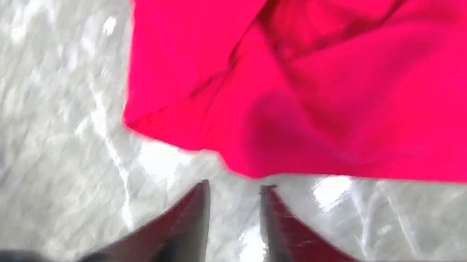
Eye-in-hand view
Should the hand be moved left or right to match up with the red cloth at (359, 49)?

The red cloth at (359, 49)? right.

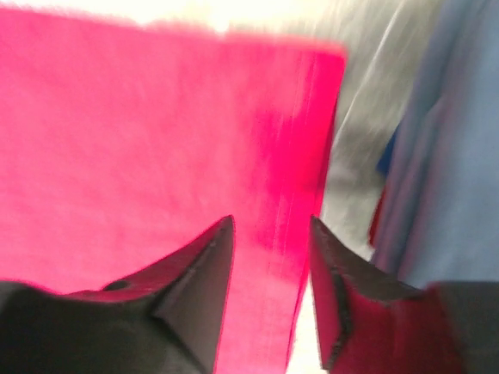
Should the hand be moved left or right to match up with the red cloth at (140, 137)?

The red cloth at (140, 137)? left.

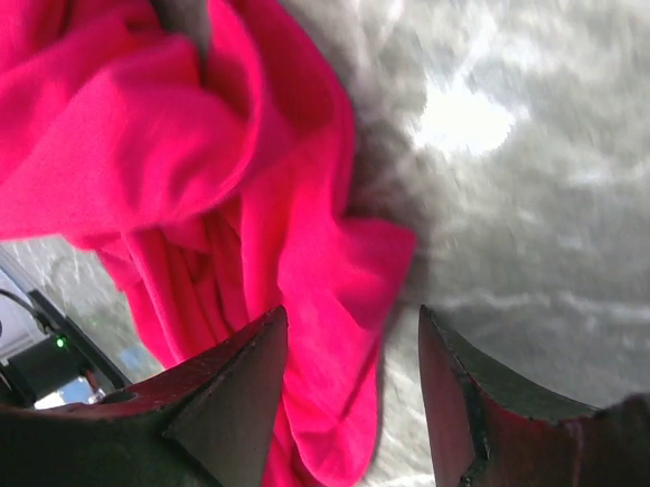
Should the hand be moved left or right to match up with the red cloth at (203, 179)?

The red cloth at (203, 179)? left.

